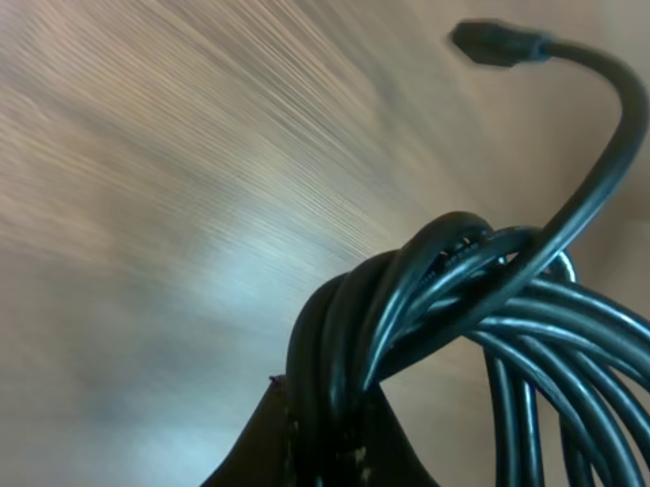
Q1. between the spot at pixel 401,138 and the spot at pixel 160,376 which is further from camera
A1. Farther: the spot at pixel 401,138

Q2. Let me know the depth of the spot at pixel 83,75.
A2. The camera is 16.3 centimetres from the spot at pixel 83,75.

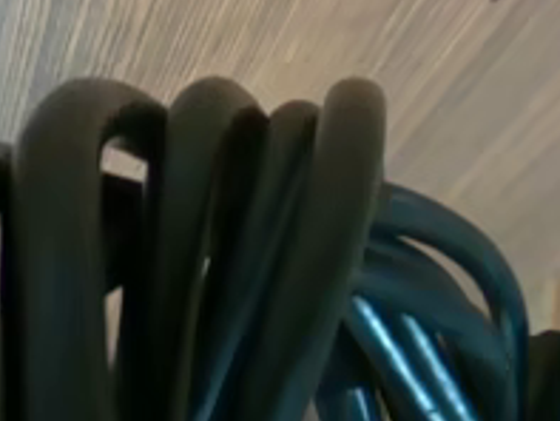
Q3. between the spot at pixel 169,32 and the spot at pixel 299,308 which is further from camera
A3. Farther: the spot at pixel 169,32

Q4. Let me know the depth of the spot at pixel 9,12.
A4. The camera is 23.9 centimetres from the spot at pixel 9,12.

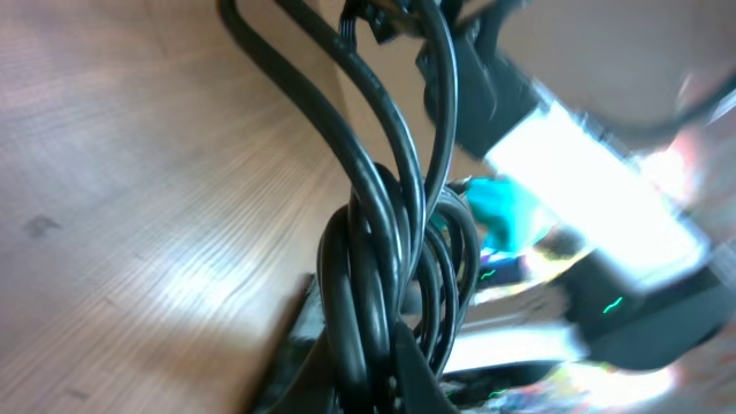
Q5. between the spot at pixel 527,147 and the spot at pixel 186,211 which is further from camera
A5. Farther: the spot at pixel 186,211

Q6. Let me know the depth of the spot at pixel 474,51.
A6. The camera is 21.7 centimetres from the spot at pixel 474,51.

